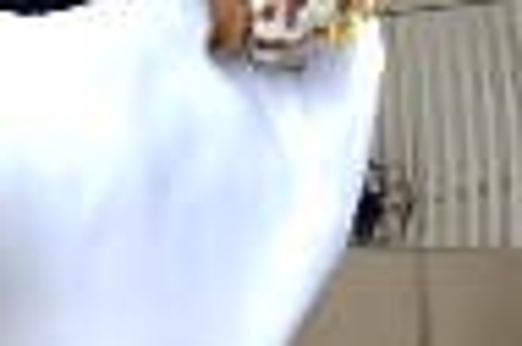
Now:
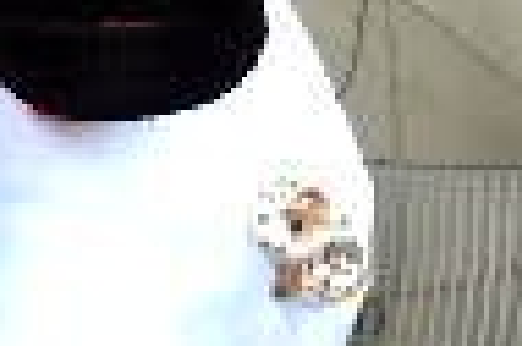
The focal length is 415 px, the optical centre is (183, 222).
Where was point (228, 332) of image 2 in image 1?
[149, 102]
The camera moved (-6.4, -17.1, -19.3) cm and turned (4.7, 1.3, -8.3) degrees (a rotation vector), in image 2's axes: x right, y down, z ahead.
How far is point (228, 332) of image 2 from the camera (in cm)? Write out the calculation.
Same point in image 1: (149, 102)
Lens distortion: small
With the camera's turn undone = (149, 102) rotated by (-4.7, -1.3, 8.3) degrees = (155, 134)
Parallax in y = 134 - 332 = -198 px
Pixels from centre = 134 - 222 = -88 px
Depth = (focal length * move down - pixels from centre * move ahead) / parallax = (415 * (-17.1) - (-88) * (-19.3)) / (-198) = (-7096.5 - 1698.4) / (-198) = -8794.9 / (-198) = 44.4 cm
